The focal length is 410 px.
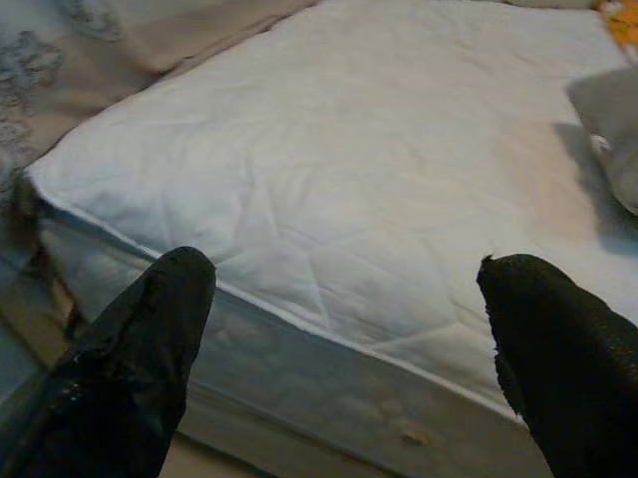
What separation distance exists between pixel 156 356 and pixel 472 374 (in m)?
0.326

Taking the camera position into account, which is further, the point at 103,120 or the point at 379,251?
the point at 103,120

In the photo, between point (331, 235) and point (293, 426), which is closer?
point (331, 235)

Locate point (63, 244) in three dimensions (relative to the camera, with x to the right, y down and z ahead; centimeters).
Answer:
(-30.5, 0.7, 48.6)

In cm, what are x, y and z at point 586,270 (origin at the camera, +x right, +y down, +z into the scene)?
(23.6, 2.8, 36.2)

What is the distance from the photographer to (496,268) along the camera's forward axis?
0.309ft

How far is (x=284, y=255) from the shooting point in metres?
0.389

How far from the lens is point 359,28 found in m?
0.867

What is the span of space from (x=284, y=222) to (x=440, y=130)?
26.6 centimetres

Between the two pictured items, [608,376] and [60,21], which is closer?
[608,376]

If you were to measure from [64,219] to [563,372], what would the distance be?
1.696 ft

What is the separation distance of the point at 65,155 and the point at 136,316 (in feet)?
1.615

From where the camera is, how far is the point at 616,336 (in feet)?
0.209

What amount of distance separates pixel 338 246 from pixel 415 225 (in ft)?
0.258

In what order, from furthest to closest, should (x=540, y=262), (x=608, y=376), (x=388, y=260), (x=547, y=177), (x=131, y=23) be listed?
1. (x=131, y=23)
2. (x=547, y=177)
3. (x=388, y=260)
4. (x=540, y=262)
5. (x=608, y=376)

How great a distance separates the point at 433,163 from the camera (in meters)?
0.476

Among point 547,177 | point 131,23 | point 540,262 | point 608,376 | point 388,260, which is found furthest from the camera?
point 131,23

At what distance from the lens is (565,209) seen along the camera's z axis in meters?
0.420

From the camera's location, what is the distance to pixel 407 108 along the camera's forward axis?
585mm

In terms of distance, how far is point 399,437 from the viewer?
0.438 meters

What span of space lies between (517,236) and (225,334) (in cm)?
31.3

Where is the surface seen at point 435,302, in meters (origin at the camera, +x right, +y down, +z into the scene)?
(0.100, 0.055, 0.355)

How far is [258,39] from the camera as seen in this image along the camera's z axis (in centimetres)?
79.2
